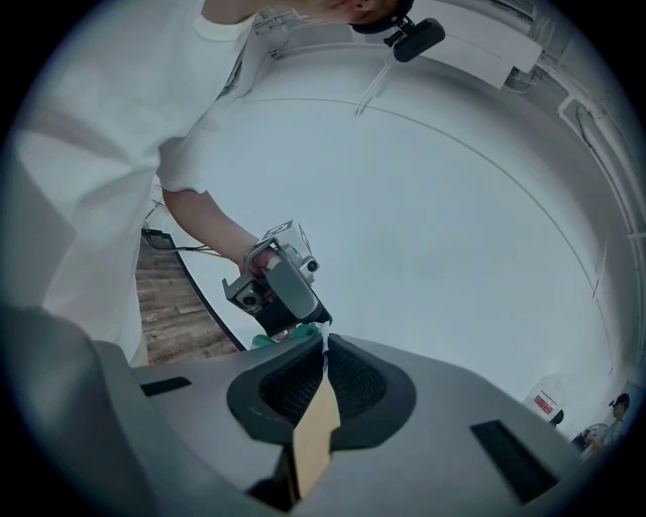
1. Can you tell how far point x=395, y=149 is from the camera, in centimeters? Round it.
It's 75 centimeters away.
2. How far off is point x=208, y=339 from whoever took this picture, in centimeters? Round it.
I'd say 96 centimeters.
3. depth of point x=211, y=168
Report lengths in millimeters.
Around 1312 millimeters.
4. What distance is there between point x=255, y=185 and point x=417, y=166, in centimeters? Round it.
roughly 112 centimeters
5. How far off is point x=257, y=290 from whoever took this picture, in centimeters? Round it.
21 centimeters.
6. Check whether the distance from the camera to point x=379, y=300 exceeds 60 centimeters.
Yep.
